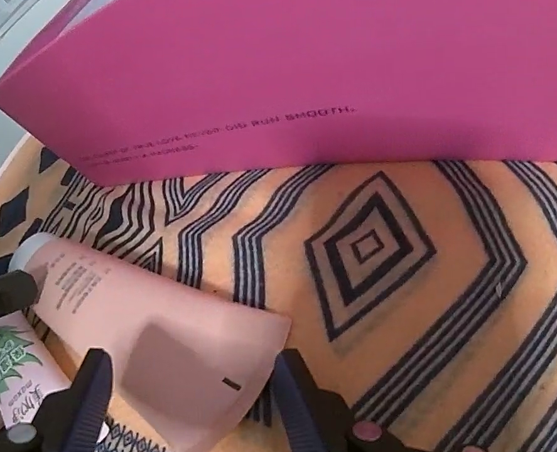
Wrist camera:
- distance from camera to pixel [142, 45]?
- About 132 mm.
- Out of pixel [15, 47] and pixel [406, 284], which is closer in?
- Pixel [406, 284].
- Which of pixel [14, 139] and pixel [364, 233] is at the greater distance from the camera?
- Pixel [14, 139].
- Range to pixel [447, 120]?
- About 132 mm.
